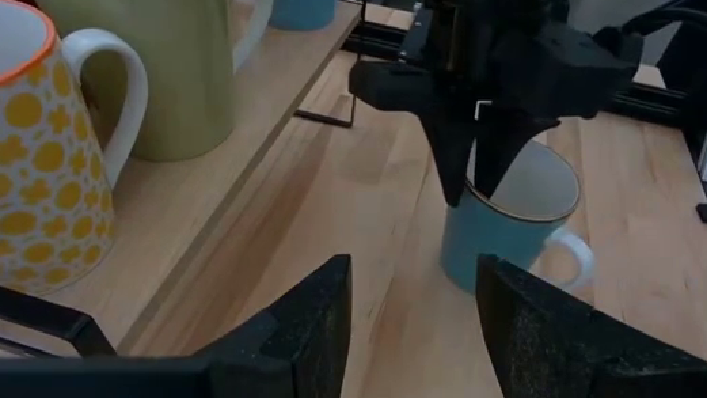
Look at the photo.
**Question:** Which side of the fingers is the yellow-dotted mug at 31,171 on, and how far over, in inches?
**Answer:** 5.4 inches to the left

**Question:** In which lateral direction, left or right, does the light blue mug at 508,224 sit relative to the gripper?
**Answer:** right

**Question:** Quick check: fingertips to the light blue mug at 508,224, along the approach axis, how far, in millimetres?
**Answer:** approximately 201 millimetres

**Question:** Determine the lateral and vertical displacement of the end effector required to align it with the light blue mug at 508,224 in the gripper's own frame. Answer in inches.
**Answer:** 3.3 inches to the right / 2.8 inches down

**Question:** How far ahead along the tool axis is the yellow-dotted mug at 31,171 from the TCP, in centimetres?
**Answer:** approximately 5.5 centimetres

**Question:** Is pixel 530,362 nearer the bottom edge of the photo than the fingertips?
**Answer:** yes

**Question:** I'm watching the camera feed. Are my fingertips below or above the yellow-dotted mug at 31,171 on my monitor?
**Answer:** below

